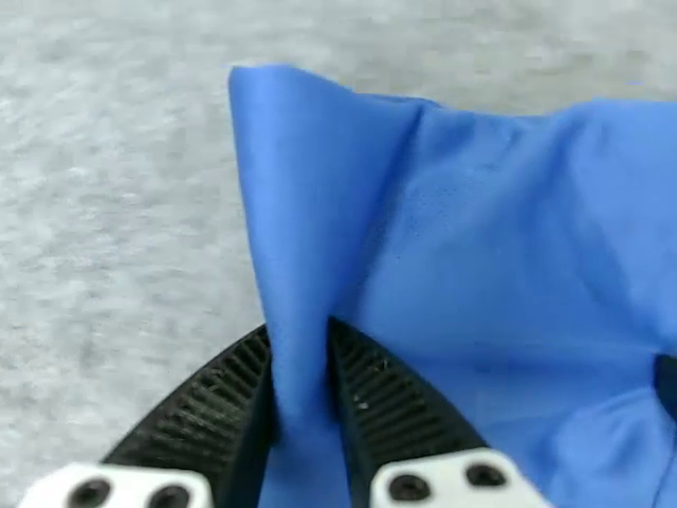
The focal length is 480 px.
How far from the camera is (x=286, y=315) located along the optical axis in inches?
4.78

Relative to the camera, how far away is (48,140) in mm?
175

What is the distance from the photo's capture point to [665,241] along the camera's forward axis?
0.16 m

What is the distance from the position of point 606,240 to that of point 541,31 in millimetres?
102

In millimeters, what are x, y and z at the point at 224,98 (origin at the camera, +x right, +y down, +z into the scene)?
(-39, -57, 184)

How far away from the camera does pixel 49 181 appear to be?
0.17 meters

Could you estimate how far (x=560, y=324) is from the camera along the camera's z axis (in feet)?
0.52

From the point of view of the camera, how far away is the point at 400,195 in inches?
6.30

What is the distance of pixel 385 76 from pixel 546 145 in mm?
69

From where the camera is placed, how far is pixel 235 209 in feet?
0.61

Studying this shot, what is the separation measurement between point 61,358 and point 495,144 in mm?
172

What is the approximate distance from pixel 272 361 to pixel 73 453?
0.367 ft

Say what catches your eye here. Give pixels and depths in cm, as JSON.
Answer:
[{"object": "blue shirt", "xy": [476, 255], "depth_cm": 15.8}]

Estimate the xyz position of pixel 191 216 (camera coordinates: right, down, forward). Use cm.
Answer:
(-5.1, -1.3, 18.4)

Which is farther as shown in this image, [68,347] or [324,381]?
[68,347]

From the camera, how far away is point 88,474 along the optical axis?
0.240 feet

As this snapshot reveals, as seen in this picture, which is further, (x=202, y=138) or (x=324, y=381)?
(x=202, y=138)
